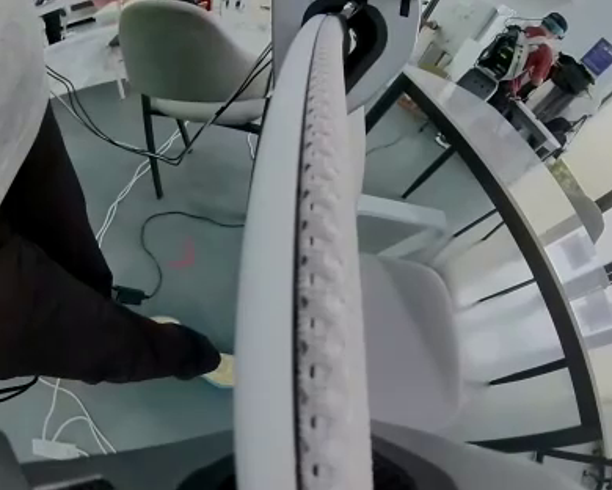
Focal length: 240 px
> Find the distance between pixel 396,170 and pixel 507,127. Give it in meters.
approx 0.919 meters
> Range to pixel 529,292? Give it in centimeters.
Maybe 136.6 centimeters.
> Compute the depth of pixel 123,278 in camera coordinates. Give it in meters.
Estimated at 0.805 meters.
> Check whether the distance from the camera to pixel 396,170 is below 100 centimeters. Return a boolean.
False
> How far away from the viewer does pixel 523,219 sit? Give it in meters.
It's about 0.356 meters away.
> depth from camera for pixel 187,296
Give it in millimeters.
Maybe 830 millimeters.
